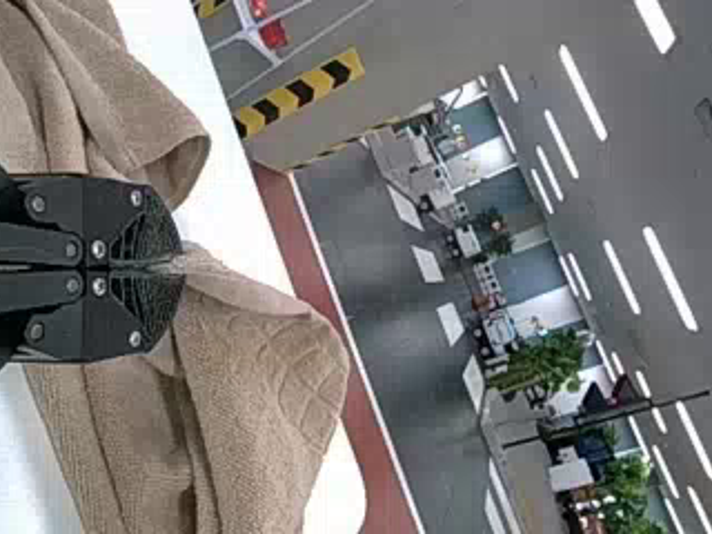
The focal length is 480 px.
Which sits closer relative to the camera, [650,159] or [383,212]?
[650,159]

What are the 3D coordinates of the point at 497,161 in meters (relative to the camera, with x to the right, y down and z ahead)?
(3.098, -2.323, 10.669)

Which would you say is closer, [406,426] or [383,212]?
[406,426]

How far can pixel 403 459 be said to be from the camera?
10.366ft

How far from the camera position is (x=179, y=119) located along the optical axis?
32.1 cm

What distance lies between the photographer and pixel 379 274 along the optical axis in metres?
4.465

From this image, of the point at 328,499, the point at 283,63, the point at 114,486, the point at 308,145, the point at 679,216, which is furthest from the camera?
the point at 679,216

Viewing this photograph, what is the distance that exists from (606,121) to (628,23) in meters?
1.729

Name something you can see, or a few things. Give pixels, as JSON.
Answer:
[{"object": "fabric", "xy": [299, 361]}]

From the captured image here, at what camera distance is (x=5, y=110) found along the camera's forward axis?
0.256m

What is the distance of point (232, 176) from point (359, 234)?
12.587 ft

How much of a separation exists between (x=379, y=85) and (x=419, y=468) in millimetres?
2527

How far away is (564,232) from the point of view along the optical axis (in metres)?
10.102

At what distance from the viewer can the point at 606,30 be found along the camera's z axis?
14.872ft

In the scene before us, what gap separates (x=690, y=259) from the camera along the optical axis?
188.97 inches

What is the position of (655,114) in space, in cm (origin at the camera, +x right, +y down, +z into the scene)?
(262.5, -133.8, 426.0)

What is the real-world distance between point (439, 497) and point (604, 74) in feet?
14.720

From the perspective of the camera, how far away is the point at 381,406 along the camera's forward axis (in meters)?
3.141
